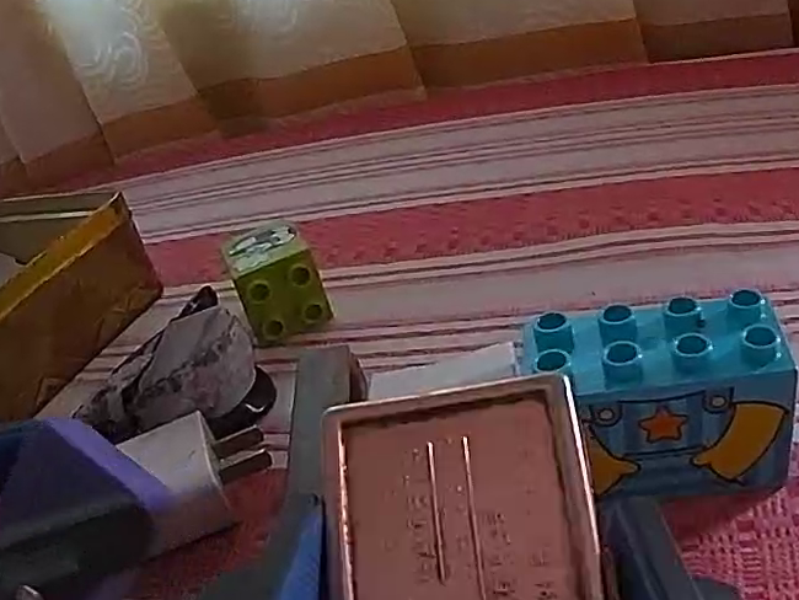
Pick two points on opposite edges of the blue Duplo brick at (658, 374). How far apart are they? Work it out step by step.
Real span ~ 4.6 cm
Edge pixels: (652, 305), (670, 495)
Span in pixels = sqrt((670 - 652)**2 + (495 - 305)**2) = 191 px
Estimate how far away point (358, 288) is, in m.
0.301
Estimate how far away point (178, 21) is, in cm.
49.4
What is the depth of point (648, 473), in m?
0.174
